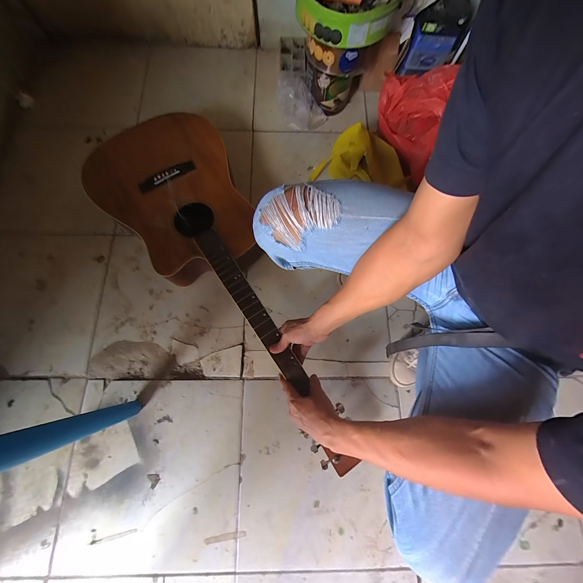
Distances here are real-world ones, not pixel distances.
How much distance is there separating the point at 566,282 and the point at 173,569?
0.844m

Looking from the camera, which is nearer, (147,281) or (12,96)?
(147,281)

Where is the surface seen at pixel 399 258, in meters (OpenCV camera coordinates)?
(0.149, -0.046, 0.343)

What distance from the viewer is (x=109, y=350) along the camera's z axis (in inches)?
25.58

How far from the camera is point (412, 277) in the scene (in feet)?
1.140

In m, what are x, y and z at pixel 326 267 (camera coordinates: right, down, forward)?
(0.060, -0.042, 0.430)

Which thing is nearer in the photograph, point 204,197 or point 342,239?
point 342,239

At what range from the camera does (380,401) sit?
0.641 metres

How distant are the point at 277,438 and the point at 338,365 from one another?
0.234m

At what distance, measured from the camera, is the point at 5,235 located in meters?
0.691

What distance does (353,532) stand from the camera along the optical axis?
563mm

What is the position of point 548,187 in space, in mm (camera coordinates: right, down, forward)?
(177, -72, 172)

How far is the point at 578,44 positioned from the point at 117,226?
0.893 metres

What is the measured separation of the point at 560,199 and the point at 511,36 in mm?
107

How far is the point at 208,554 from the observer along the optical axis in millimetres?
547

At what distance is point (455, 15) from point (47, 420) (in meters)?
1.565

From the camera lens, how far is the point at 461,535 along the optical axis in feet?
0.974

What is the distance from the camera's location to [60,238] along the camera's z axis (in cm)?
72.4

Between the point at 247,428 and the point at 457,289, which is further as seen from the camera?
the point at 247,428

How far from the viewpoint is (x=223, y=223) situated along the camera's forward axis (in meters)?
0.639

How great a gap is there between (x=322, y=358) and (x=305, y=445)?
213 mm

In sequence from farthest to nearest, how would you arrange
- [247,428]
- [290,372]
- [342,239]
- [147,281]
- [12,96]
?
[12,96]
[147,281]
[247,428]
[290,372]
[342,239]

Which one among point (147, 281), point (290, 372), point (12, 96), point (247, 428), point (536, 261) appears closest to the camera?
point (536, 261)
